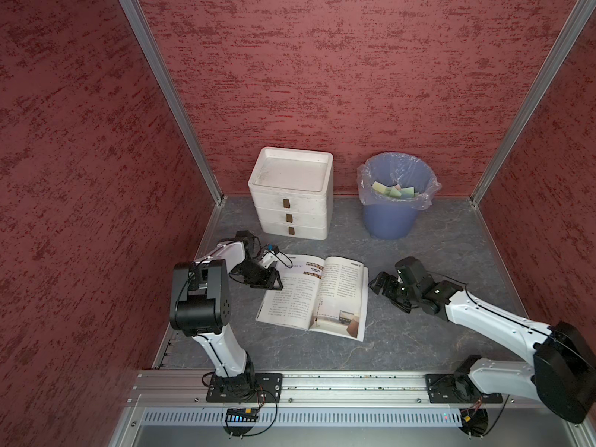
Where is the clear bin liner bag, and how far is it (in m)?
(385, 169), 1.006 m
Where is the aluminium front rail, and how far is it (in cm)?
(307, 390), 76.7 cm
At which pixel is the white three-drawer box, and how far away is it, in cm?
(292, 191), 90.7 cm
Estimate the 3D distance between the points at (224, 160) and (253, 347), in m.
0.731
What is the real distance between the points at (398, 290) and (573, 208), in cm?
55.3
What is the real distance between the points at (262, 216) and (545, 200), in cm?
95.5
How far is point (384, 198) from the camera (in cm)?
85.5
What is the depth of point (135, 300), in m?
0.754
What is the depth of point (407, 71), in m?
0.843
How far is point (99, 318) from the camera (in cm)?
64.1
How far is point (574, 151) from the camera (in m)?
0.765
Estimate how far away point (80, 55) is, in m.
0.589
